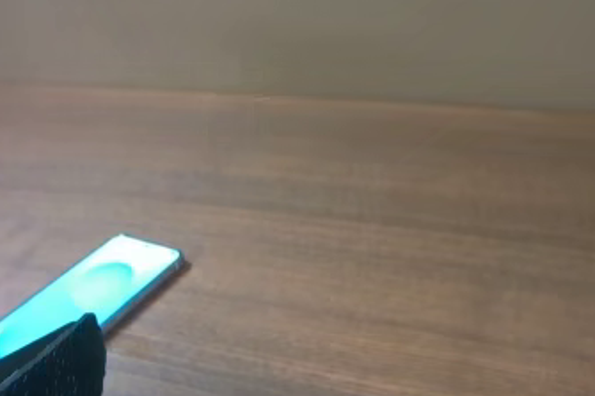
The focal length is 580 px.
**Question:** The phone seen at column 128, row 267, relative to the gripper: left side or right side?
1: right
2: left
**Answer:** 2

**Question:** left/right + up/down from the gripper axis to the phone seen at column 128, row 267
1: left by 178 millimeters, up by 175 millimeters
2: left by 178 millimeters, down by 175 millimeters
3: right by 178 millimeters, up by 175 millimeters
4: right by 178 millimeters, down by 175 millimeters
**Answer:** 2

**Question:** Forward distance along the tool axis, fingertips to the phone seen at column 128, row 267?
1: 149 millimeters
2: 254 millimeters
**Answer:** 2

